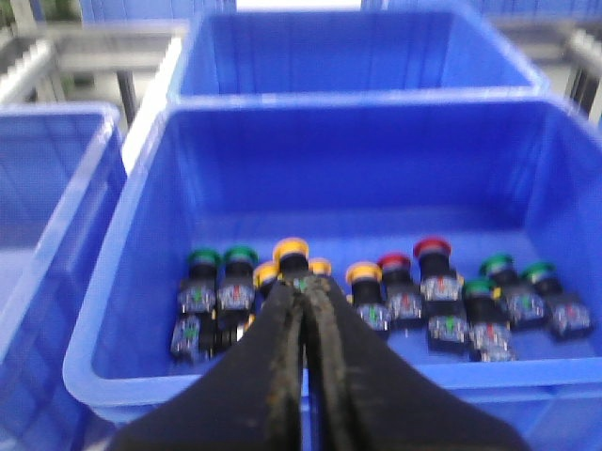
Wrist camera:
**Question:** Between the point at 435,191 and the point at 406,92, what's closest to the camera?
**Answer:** That would be the point at 435,191.

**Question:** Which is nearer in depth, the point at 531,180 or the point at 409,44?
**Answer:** The point at 531,180 is in front.

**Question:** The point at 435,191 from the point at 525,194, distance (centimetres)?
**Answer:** approx 10.3 cm

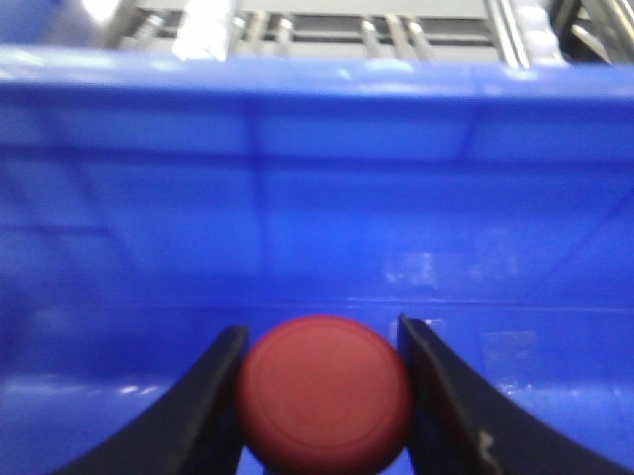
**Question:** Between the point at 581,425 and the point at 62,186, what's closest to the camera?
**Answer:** That would be the point at 62,186.

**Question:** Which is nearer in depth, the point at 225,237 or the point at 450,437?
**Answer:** The point at 450,437 is in front.

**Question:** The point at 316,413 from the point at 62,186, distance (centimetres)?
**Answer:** approx 14.2 cm

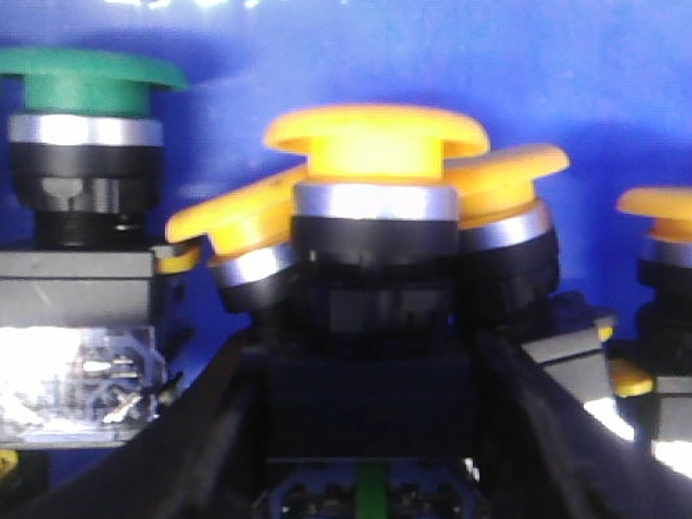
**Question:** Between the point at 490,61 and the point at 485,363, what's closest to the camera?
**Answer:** That would be the point at 485,363.

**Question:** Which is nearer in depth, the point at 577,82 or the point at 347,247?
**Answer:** The point at 347,247 is in front.

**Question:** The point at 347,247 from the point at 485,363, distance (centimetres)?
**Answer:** approx 3.2 cm

